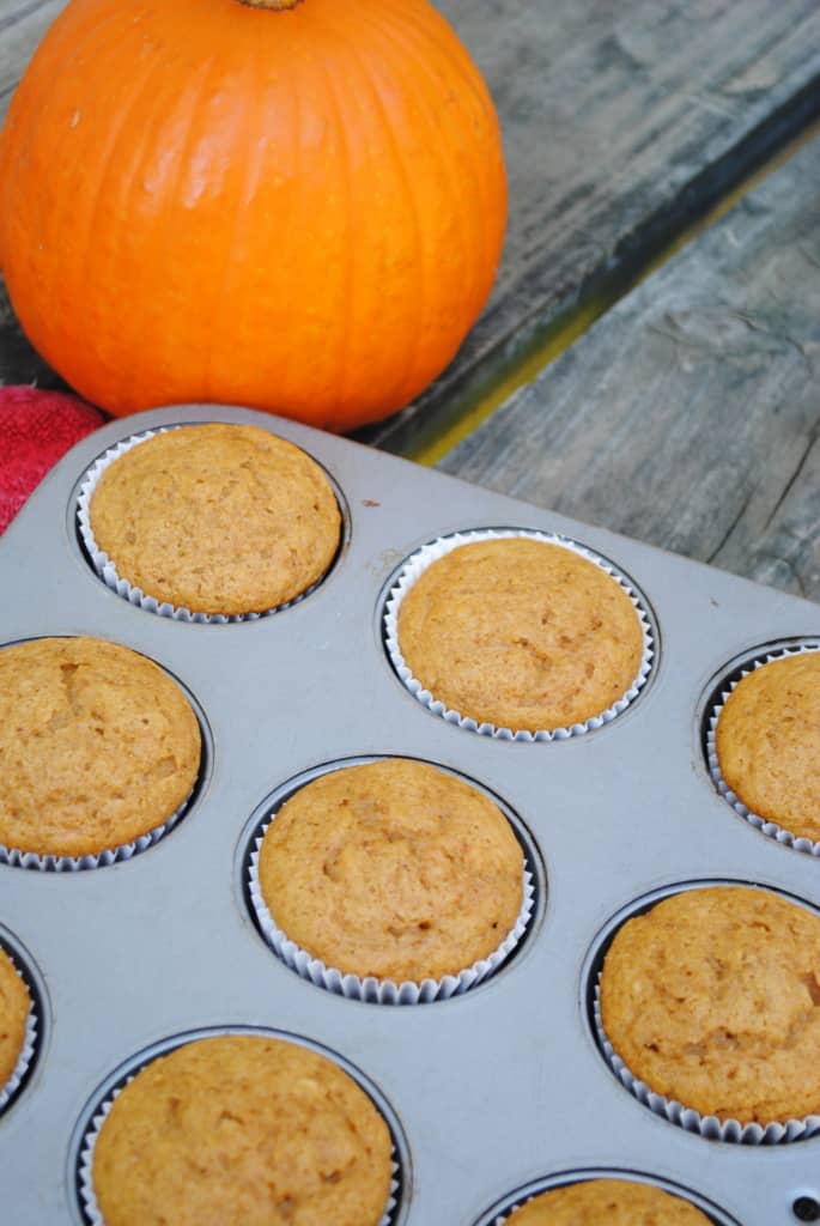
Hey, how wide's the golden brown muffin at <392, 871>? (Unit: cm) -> I'd put it at 6.6 centimeters.
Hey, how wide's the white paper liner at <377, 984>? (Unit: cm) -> I'd put it at 5.6 centimeters.
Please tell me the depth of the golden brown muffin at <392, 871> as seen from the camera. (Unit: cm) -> Estimated at 50.8 centimeters.
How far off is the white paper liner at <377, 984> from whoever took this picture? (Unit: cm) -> About 49.6 centimeters.
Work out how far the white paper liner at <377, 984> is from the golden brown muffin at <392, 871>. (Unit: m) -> 0.029 meters or so.
